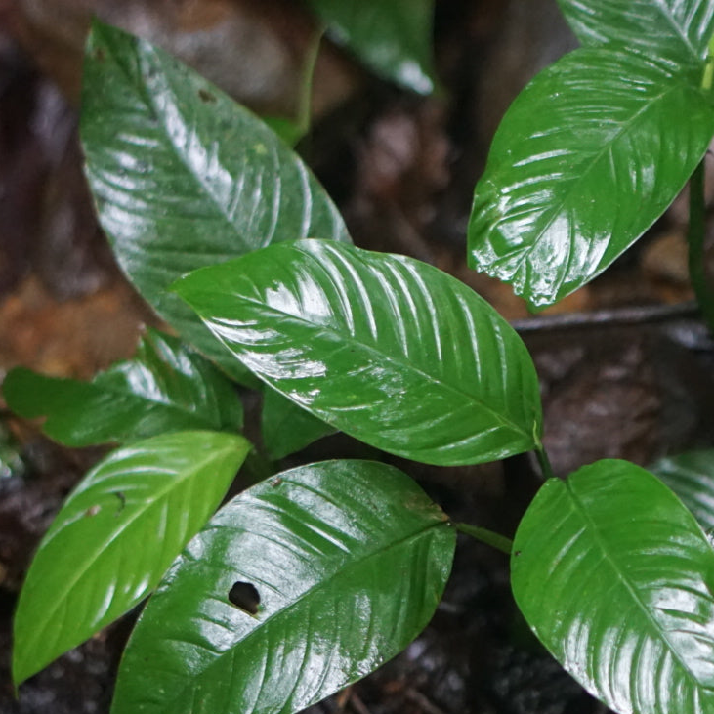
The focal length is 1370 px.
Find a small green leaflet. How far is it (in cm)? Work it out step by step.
Position in the image: (375, 350)
Edges: (192, 273), (539, 419)
Size in pixels = sqrt((539 - 192)^2 + (419 - 273)^2) = 376 px
Actual size: about 10.0 cm
Depth = focal length * actual size / size in pixels = 1370 * 10.0 / 376 = 36.4 cm
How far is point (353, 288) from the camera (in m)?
0.37
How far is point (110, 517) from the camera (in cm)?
37.9
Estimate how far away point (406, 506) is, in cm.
37.8
